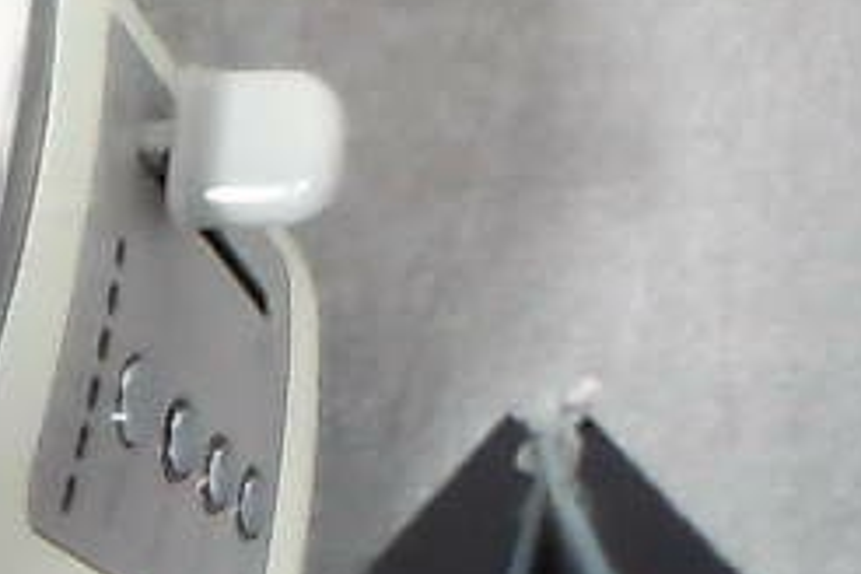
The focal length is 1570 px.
| the white lever real width | 2.9cm |
| the white lever distance from lens | 26.2cm |
